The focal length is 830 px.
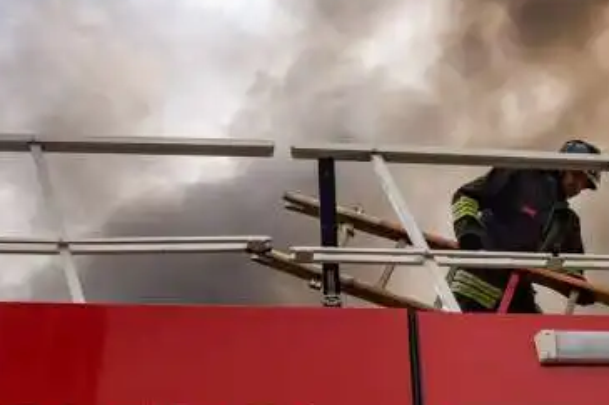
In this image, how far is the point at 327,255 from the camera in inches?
163

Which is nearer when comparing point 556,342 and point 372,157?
point 556,342

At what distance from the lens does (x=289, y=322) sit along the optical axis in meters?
3.76

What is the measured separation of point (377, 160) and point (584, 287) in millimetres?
1549

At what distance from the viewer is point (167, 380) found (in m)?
3.55

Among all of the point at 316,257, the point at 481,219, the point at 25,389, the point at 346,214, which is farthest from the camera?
the point at 346,214

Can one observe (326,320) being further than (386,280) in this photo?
No

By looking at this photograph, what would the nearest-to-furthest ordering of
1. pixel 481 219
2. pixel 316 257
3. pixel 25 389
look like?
pixel 25 389 < pixel 316 257 < pixel 481 219

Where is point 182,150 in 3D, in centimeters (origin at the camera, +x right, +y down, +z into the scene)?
(-65, -27, 460)

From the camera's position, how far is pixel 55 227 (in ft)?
13.8

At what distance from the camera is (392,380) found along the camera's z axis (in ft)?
11.9

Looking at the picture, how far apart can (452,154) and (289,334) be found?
164cm

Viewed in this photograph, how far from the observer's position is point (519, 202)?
6083 mm

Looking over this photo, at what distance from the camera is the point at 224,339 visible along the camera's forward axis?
3.69m

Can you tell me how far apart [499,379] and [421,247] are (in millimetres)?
865

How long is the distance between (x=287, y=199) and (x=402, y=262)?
3.21 metres

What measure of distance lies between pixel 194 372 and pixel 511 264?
1750 mm

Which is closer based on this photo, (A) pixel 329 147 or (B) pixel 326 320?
(B) pixel 326 320

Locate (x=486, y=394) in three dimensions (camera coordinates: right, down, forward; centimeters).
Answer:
(80, 85, 359)

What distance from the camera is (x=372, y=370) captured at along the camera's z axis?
3642 millimetres

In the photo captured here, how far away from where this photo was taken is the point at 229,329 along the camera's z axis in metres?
3.72

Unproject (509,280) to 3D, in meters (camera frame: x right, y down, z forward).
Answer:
(1.27, 0.49, 5.07)

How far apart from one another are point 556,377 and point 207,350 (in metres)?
1.58
